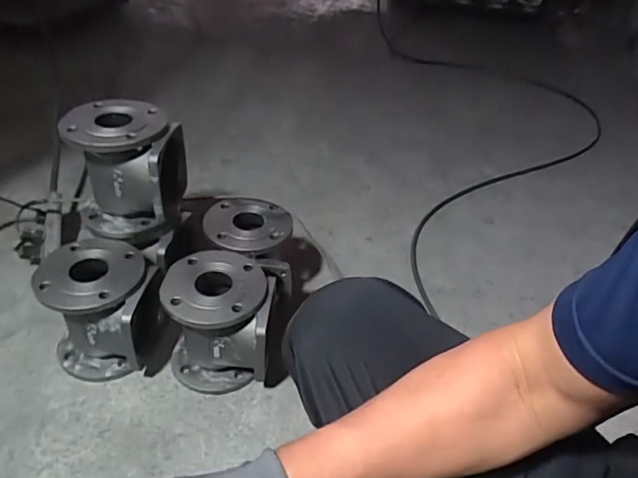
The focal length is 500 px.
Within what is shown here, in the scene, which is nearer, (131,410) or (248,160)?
(131,410)

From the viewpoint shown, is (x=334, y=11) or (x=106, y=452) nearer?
(x=106, y=452)

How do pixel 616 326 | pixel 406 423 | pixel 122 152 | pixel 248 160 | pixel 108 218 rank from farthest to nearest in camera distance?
1. pixel 248 160
2. pixel 108 218
3. pixel 122 152
4. pixel 406 423
5. pixel 616 326

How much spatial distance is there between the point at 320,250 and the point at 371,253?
132mm

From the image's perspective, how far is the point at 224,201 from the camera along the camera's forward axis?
3.220 feet

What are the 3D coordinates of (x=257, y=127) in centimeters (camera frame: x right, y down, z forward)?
(-17.3, -31.3, 140.8)

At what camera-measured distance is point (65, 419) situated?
82.9 centimetres

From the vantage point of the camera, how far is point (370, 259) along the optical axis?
1205 millimetres

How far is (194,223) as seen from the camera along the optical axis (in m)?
0.97

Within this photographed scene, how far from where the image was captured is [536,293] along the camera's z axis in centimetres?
115.4

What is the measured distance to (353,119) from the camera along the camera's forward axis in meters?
1.41

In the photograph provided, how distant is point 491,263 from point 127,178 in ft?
2.81

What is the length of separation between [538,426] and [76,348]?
79.6 centimetres

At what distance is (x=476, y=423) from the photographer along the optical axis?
0.36 m

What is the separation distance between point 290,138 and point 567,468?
3.666ft

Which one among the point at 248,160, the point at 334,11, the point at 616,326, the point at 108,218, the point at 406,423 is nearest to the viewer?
the point at 616,326

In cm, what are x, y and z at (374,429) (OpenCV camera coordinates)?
(4.0, 13.8, 36.0)

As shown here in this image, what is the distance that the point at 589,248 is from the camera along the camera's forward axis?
1.30 m

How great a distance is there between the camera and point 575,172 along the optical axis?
65.73 inches

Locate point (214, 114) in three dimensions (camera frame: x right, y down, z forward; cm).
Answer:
(-28.1, -33.6, 134.8)

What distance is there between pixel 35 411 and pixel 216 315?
362 mm

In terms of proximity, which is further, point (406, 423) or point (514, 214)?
point (514, 214)

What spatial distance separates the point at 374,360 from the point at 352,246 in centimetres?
76.7
